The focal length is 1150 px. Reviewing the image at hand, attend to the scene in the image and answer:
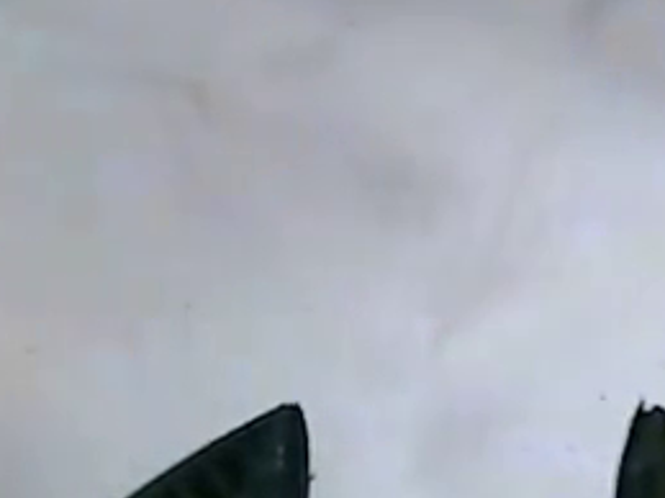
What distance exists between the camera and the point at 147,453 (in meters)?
0.178

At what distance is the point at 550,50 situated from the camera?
178 millimetres

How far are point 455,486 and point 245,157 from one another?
6.0cm

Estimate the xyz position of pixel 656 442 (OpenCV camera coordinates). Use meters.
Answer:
(0.035, 0.021, 0.121)

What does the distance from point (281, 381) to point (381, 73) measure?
0.050 meters

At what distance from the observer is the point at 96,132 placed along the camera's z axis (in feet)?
0.592

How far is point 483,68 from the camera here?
0.178 meters

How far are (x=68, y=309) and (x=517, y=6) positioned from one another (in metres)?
0.083

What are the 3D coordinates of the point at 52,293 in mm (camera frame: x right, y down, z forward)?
(-43, 7, 180)

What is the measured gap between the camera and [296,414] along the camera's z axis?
0.128 meters

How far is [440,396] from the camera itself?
176mm

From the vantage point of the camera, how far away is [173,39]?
181 millimetres

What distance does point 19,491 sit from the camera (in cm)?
17.8

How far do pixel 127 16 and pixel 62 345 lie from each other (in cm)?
5.1

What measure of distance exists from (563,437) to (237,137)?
0.224ft

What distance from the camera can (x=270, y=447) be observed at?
12.1 centimetres

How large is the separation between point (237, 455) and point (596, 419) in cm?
7.4

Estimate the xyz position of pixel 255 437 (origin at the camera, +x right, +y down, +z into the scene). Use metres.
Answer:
(-0.008, 0.020, 0.123)
